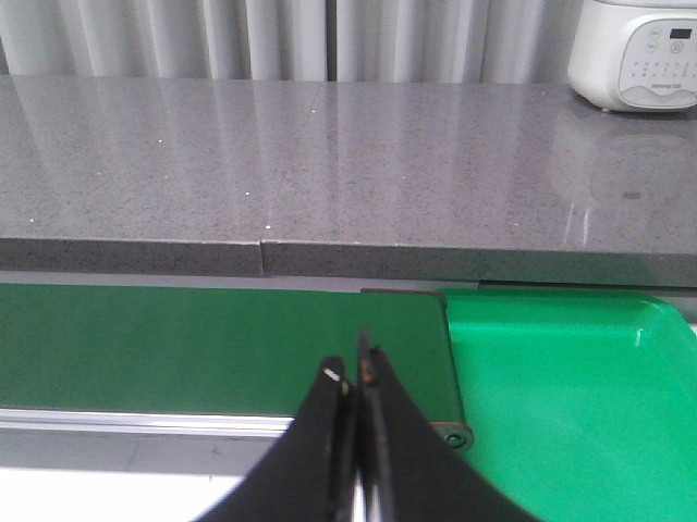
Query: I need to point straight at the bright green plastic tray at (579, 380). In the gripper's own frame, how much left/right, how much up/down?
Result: Move the gripper 212 mm right and 219 mm down.
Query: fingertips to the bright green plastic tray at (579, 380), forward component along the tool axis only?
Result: 330 mm.
